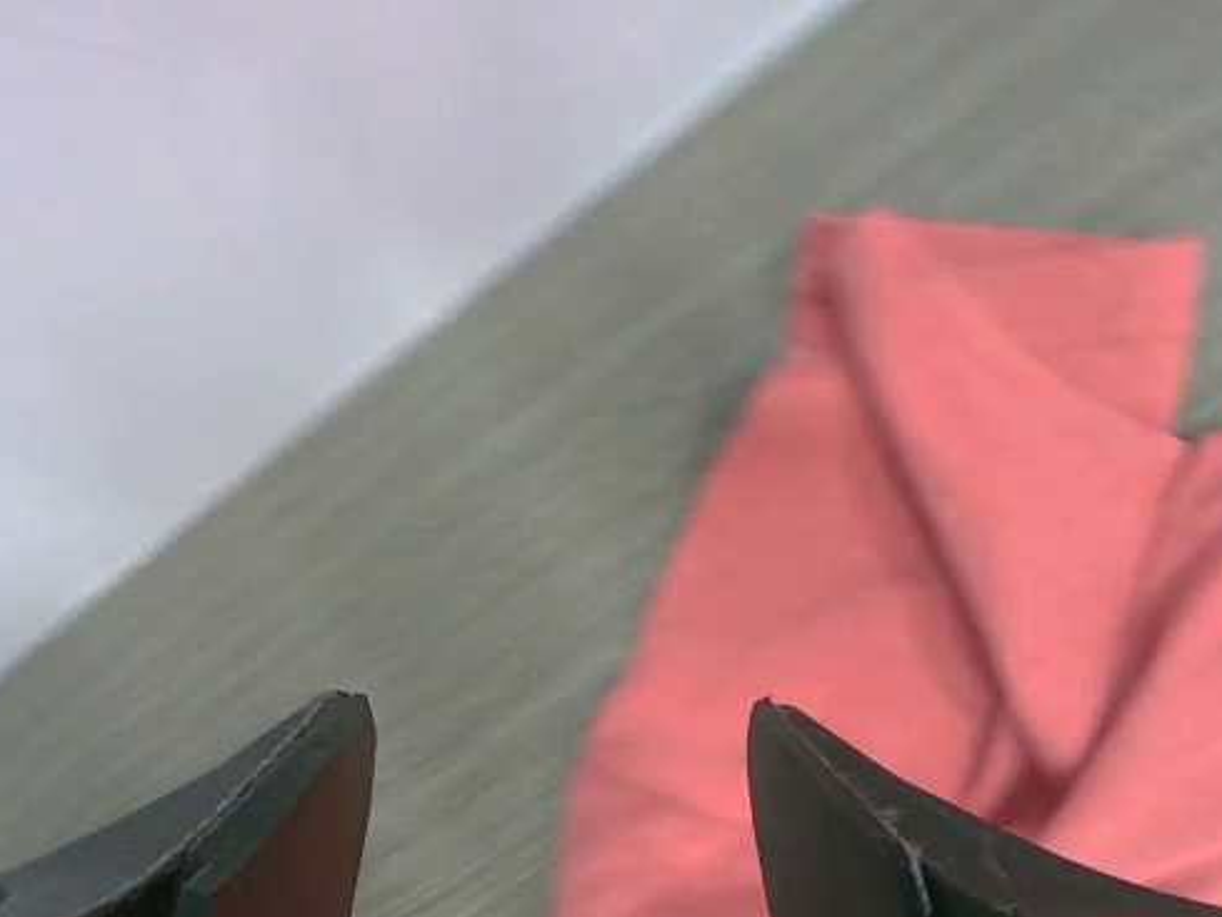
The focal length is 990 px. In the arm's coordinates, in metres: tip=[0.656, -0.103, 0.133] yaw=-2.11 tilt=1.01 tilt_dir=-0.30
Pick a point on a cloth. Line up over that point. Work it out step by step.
Cloth: pixel (1108, 620)
Where the gripper would land: (713, 711)
Offset right in the picture ≈ 0.091 m
Offset up in the picture ≈ 0.021 m
Picture right, in the arm's axes = (cos(yaw), sin(yaw)) = (cos(-2.11), sin(-2.11)) = (-0.513, -0.858)
Picture up, in the arm's axes = (-sin(yaw), cos(yaw)) = (0.858, -0.513)
Move = offset right · picture right + offset up · picture up = 0.091 · (-0.513, -0.858) + 0.021 · (0.858, -0.513) = (-0.029, -0.089) m
Goal = tip + move = (0.656, -0.103) + (-0.029, -0.089) = (0.627, -0.192) m
Length of the move = √((-0.029)² + (-0.089)²) = 0.094 m
Lined up before moving (within 0.02 m)? 0.094 ≥ 0.02, so no
